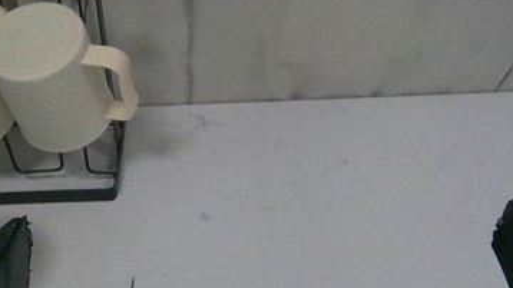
1. How far back from the lens is the cup @ (45, 65)? I need it in inches.
Approx. 15.6 inches.
2. L/R offset to the cup @ (45, 65) from the tips? I need it in inches.
Left by 4.4 inches.
